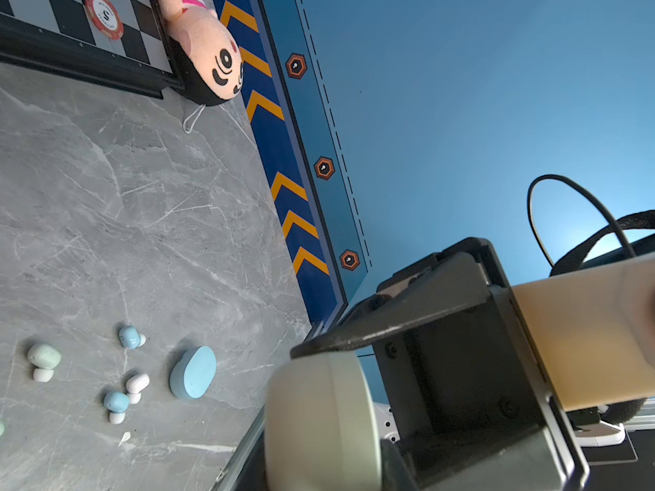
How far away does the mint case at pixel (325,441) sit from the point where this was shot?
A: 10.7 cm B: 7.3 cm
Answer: B
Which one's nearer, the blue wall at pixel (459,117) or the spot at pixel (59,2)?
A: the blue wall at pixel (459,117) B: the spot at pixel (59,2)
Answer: B
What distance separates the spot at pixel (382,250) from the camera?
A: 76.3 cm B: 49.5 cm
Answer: A
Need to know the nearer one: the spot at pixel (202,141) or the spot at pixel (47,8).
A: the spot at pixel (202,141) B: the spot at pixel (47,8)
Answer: B
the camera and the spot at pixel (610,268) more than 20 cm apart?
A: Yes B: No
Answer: B
